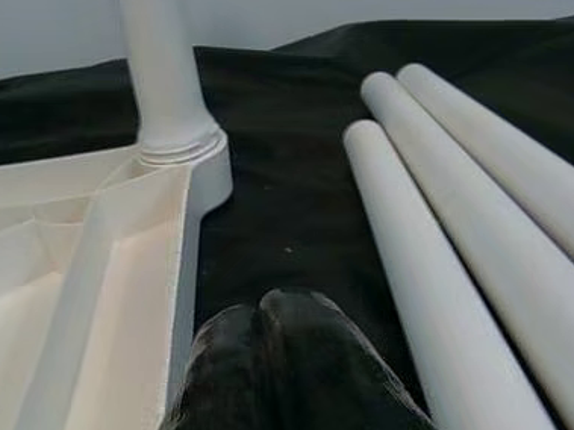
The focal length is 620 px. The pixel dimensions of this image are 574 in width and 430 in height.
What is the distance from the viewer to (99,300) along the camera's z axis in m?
0.218

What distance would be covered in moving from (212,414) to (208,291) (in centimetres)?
17.3

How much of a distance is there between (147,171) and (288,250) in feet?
0.234

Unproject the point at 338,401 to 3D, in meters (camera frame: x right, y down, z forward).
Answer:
(0.005, 0.019, 0.062)

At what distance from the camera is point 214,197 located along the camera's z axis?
28.3 cm

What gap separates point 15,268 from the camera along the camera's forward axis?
0.803ft

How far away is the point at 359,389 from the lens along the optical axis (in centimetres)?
6.4

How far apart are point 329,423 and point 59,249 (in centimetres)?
21.9

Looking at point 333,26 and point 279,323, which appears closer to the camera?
point 279,323

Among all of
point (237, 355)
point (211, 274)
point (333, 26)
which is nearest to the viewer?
point (237, 355)

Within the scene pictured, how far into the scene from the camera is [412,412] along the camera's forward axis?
0.219ft

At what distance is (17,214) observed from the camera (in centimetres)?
25.1

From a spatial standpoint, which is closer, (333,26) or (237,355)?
(237,355)

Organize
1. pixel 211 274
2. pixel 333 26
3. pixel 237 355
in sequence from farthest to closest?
pixel 333 26, pixel 211 274, pixel 237 355

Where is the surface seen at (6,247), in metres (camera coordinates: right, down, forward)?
(-0.116, 0.013, 0.243)

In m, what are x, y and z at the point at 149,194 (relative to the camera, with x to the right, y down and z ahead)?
(-0.058, -0.009, 0.255)

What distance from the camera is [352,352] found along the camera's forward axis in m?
0.070

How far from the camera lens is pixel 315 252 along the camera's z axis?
257mm

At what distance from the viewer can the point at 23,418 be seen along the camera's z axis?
0.524ft

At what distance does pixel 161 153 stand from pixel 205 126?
0.077ft

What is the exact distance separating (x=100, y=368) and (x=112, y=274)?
49 mm

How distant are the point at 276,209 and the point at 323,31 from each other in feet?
0.887
